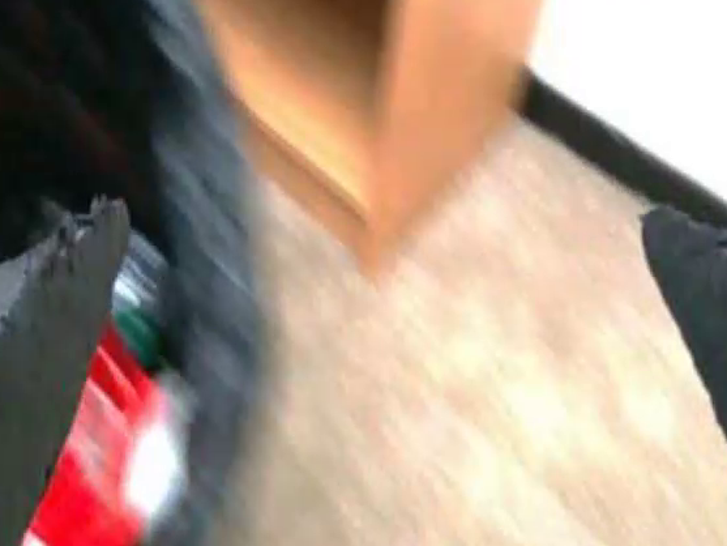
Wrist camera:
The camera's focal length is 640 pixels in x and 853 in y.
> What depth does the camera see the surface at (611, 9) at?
28.5 in.
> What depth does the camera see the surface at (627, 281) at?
28.2 in.
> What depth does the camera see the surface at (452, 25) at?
23.1 in.
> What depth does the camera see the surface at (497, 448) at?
22.8 in.
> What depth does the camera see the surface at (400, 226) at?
26.5 in.
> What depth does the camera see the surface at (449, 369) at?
24.3 in.
